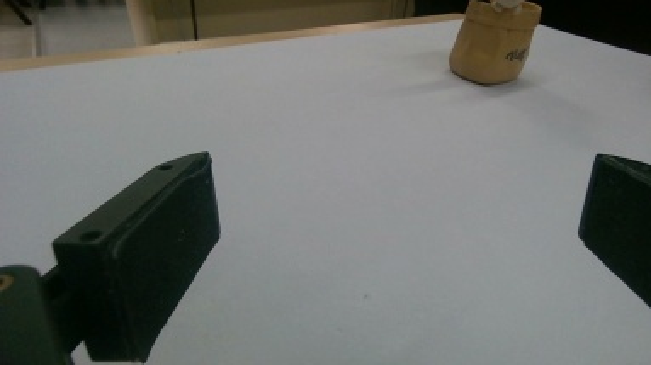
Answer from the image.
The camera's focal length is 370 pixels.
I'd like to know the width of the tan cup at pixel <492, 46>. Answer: 7 centimeters
